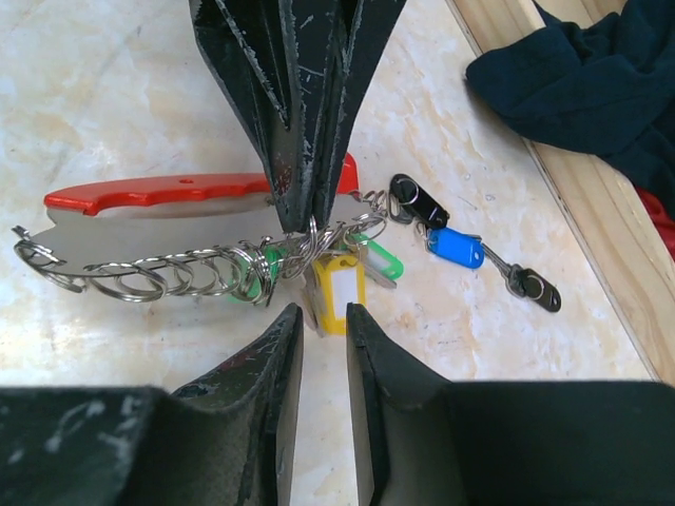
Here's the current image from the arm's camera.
The distance from the yellow key @ [338, 292] to the blue key @ [455, 247] is 11 centimetres.
The distance from the camera to the blue key @ [455, 247] comes out to 28 centimetres.
In reality, the blue key @ [455, 247] is 2 centimetres wide.
The green key @ [380, 258] sits 23 centimetres from the camera.
